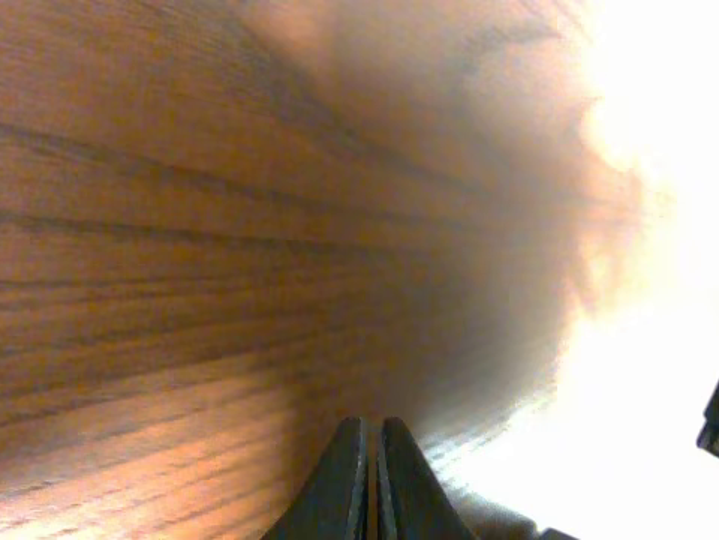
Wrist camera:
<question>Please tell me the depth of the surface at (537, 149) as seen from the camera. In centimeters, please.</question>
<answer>22.1 cm.</answer>
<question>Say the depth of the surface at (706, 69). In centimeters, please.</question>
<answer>47.3 cm.</answer>
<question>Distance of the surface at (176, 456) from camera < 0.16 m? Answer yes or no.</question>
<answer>Yes.</answer>
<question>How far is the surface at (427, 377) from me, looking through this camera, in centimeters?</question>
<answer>17.3 cm.</answer>
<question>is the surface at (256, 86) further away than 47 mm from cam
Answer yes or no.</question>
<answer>Yes.</answer>
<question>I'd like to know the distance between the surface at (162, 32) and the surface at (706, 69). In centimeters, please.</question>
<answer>55.9 cm.</answer>
